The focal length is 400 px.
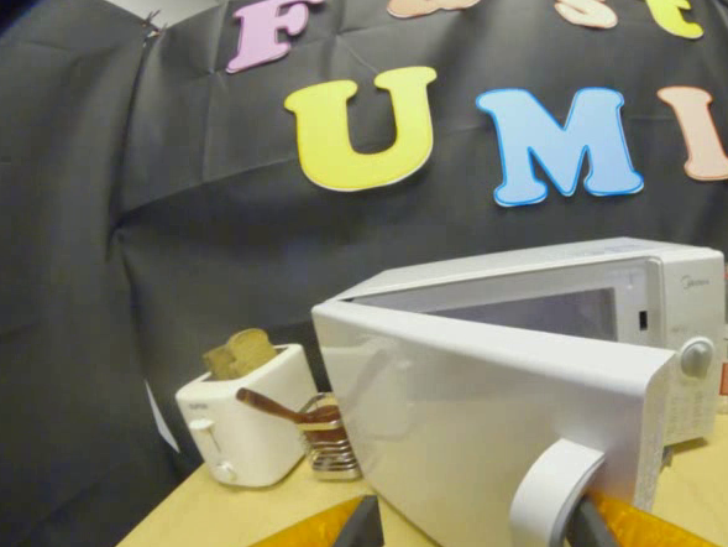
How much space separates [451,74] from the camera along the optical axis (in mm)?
829

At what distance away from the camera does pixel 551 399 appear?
13.0cm

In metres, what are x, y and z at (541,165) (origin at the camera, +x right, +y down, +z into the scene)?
(0.374, -0.284, 0.780)

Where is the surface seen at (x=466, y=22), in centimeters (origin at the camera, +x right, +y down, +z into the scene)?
(20.6, -76.7, 82.9)

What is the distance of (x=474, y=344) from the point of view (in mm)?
175

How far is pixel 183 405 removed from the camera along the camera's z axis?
1.616 ft

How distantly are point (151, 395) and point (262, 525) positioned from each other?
61.2 centimetres

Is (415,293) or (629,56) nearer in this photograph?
(415,293)

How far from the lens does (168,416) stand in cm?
87.2

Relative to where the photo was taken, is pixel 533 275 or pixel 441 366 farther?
pixel 533 275

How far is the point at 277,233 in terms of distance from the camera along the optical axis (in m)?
0.858

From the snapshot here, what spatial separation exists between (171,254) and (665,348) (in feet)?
3.176

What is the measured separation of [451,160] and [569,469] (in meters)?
0.805

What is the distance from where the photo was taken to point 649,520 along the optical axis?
0.075 m

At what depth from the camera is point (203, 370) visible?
860mm

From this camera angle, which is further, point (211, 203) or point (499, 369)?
point (211, 203)

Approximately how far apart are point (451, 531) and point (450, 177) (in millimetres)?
749

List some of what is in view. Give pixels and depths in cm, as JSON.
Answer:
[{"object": "door handle", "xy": [550, 531], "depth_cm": 9.5}, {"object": "white toaster", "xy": [241, 426], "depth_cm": 47.7}]
